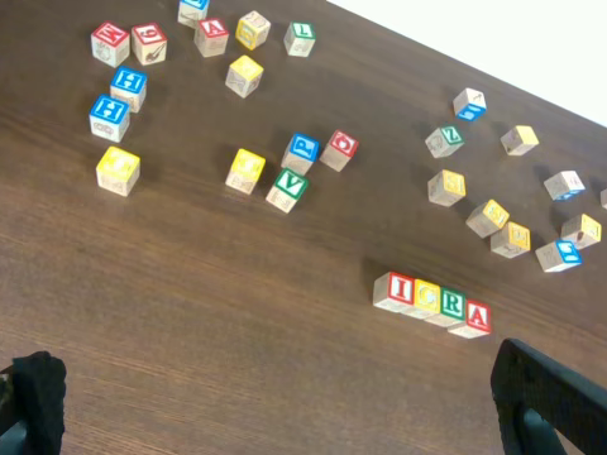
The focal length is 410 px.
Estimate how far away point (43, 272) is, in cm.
35.2
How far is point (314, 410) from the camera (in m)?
0.368
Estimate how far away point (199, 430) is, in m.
0.335
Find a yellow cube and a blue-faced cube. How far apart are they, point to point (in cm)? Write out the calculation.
Yellow cube: pixel (249, 163), depth ≈ 42.3 cm
Blue-faced cube: pixel (109, 118), depth ≈ 40.0 cm
Offset across the image ≈ 14.2 cm
Depth offset = 42.3 − 40.0 = 2.3 cm
Total distance = √(offset across the image² + depth offset²) = √(14.2² + 2.3²) = 14.4 cm
